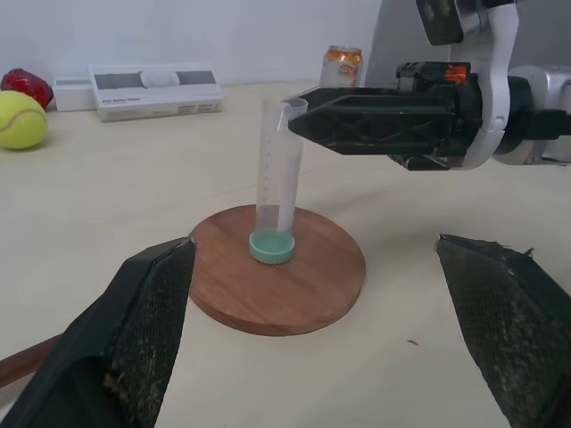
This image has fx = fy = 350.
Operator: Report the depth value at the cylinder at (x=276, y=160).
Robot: 8.6 inches
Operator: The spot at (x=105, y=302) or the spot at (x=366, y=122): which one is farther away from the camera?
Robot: the spot at (x=366, y=122)
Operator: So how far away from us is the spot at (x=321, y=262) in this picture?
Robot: 10.5 inches
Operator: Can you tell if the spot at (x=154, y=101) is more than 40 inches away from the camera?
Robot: no
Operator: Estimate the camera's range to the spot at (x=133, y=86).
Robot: 20.4 inches
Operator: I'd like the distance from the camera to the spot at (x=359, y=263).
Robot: 10.6 inches
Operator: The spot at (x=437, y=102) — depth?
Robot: 7.2 inches
